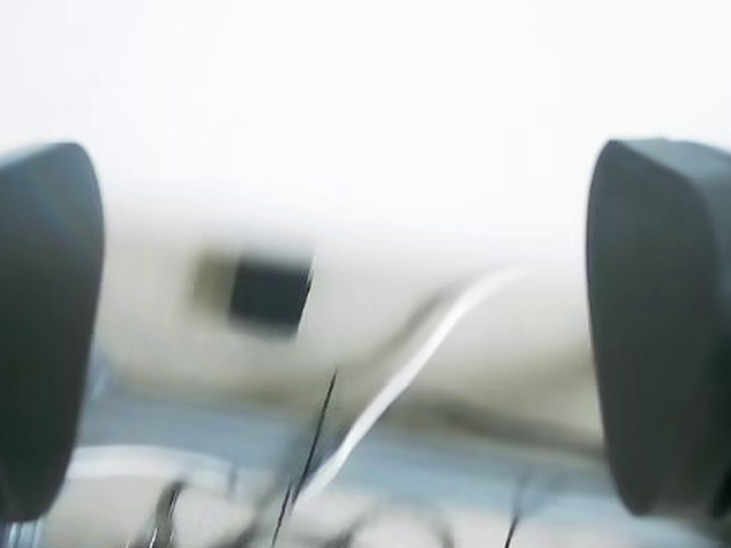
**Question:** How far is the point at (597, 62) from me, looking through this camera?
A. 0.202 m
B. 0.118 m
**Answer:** A. 0.202 m

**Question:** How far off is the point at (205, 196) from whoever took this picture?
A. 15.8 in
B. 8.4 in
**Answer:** B. 8.4 in

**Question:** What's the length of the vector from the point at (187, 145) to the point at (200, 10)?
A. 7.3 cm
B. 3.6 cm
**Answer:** B. 3.6 cm

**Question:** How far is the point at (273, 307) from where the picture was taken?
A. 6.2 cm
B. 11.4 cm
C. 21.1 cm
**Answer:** C. 21.1 cm

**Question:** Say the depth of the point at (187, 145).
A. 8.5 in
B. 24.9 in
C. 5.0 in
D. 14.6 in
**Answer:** A. 8.5 in

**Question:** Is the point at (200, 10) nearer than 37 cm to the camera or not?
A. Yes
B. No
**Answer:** A. Yes

